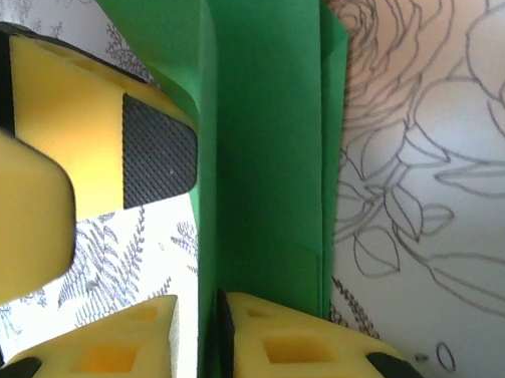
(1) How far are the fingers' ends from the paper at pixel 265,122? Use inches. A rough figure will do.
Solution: 2 in
